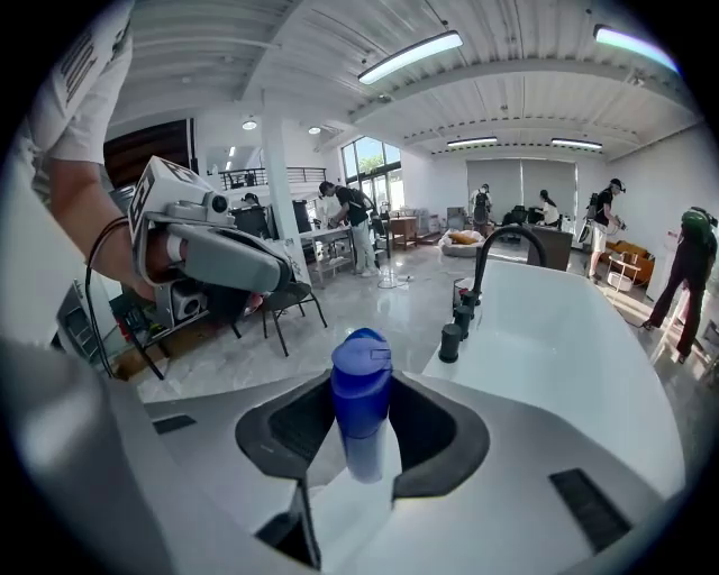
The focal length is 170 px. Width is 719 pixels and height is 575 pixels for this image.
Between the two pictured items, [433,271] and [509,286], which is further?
[433,271]

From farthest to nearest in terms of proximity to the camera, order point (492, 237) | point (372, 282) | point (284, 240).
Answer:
1. point (372, 282)
2. point (284, 240)
3. point (492, 237)

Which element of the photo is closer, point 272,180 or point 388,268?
point 272,180

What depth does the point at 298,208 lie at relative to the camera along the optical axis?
2422 millimetres

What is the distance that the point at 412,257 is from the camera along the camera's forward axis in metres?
3.417

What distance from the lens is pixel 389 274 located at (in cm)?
268.6

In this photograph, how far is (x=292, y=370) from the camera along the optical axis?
3.666 ft

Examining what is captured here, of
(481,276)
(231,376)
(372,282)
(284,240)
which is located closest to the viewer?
(481,276)

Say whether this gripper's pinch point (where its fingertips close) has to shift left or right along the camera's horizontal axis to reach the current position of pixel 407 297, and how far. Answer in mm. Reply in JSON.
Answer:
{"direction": "right", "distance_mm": 527}

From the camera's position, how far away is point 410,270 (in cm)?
274.5

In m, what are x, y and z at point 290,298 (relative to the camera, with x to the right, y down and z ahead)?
(-0.565, 0.083, 1.261)

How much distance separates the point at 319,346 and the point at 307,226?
6.637 ft

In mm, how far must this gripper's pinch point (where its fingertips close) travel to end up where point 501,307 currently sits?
1202

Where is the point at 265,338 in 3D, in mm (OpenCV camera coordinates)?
(-949, 500, 1489)

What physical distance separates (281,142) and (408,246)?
12.311 ft

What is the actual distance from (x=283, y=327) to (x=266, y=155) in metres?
2.180

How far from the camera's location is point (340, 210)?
7.526 feet

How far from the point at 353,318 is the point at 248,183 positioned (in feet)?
27.033

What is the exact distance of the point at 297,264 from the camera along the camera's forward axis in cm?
186.5

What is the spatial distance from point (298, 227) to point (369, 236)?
1118 millimetres

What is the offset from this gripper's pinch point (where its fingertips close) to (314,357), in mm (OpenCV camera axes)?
(-370, 490, 1121)

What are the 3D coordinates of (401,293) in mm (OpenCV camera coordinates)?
(475, 75, 2035)

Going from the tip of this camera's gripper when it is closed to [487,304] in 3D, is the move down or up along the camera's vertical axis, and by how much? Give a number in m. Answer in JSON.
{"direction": "down", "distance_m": 0.057}

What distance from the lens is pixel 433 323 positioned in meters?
1.428

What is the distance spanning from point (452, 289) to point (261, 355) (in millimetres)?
2180

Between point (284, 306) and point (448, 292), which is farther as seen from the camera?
point (448, 292)

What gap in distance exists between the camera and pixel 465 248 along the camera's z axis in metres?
2.974
